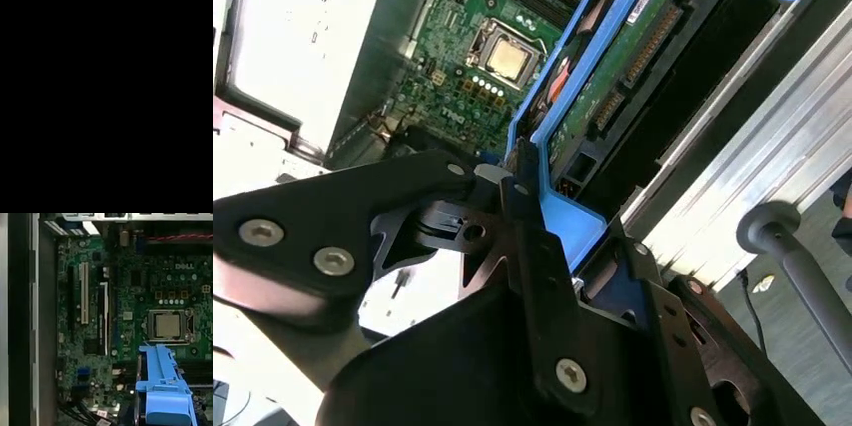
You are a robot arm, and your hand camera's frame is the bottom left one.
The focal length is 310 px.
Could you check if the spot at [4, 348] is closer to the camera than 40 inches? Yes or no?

Yes

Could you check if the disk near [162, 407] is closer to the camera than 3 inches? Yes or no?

No

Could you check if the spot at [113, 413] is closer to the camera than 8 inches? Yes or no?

No

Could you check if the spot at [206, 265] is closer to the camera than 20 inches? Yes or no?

Yes

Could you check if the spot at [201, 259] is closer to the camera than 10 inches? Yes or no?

No

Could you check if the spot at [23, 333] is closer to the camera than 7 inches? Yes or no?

No

